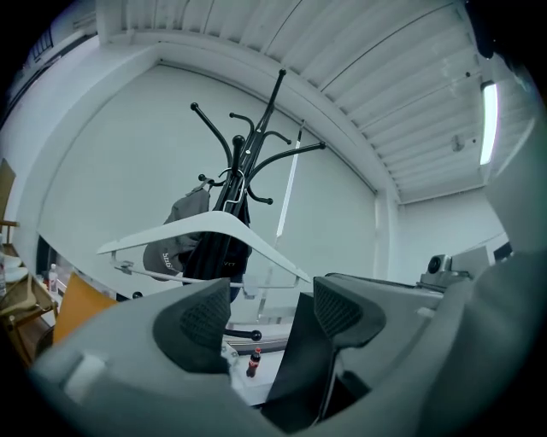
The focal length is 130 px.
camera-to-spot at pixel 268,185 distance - 897 mm
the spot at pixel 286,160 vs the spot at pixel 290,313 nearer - the spot at pixel 290,313
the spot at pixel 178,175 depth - 620 mm
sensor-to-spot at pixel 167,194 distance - 580 mm
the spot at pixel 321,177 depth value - 1209 mm
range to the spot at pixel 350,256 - 1266 mm
